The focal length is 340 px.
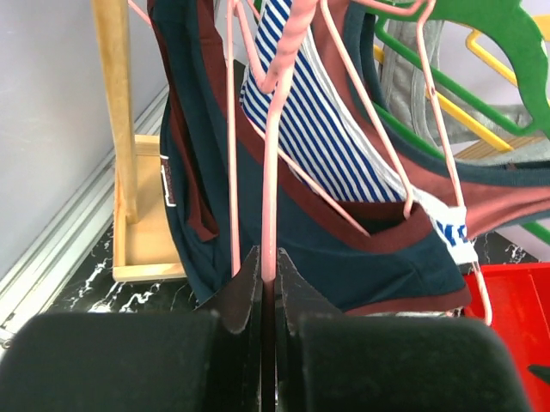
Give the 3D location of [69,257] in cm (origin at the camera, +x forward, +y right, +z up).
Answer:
(53.0, -33.0, -7.7)

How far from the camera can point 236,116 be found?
0.918ft

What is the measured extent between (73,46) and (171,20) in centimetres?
19.4

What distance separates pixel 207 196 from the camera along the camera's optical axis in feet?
1.243

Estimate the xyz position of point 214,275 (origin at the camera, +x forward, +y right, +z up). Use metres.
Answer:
(0.439, -0.081, -0.087)

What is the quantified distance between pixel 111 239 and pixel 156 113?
0.282 meters

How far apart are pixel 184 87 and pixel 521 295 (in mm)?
921

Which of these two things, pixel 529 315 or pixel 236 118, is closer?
pixel 236 118

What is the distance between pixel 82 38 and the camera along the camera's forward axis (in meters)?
0.385

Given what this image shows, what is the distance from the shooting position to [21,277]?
505 millimetres

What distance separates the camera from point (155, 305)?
54.0cm

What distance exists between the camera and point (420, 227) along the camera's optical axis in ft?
0.724

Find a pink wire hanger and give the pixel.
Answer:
(271, 154)

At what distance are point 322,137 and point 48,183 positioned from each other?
0.428m

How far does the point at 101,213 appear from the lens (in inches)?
22.51

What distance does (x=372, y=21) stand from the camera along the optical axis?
294 millimetres

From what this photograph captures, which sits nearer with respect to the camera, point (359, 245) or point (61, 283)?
point (359, 245)

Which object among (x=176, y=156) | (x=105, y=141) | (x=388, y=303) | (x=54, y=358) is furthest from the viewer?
(x=105, y=141)
